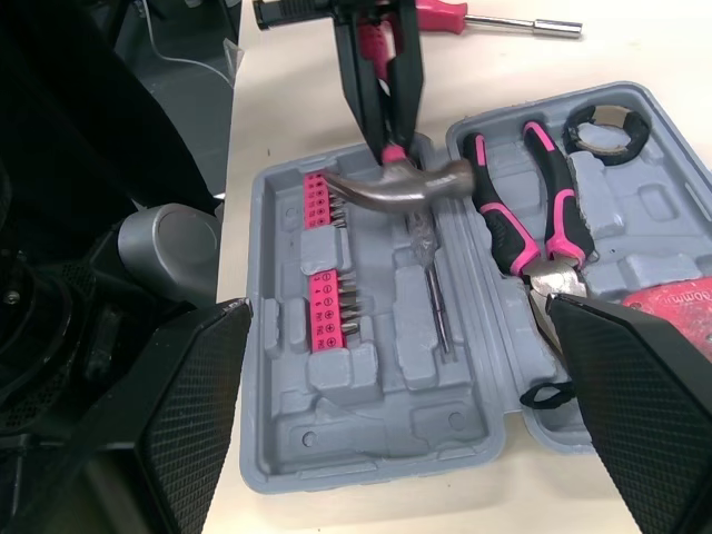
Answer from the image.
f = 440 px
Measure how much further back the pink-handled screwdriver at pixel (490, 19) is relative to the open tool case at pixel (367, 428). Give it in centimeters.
approximately 13.9 cm

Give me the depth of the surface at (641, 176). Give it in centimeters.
approximately 23.8 cm

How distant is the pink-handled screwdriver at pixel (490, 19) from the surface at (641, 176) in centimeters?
approximately 18.5 cm

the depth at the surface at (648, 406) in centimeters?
approximately 6.7 cm

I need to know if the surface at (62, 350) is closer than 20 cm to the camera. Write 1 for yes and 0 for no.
0

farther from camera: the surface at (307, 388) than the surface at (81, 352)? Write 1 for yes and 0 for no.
0

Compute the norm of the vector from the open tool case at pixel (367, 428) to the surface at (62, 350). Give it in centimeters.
approximately 20.7 cm

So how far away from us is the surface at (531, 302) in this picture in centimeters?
approximately 21.4 cm

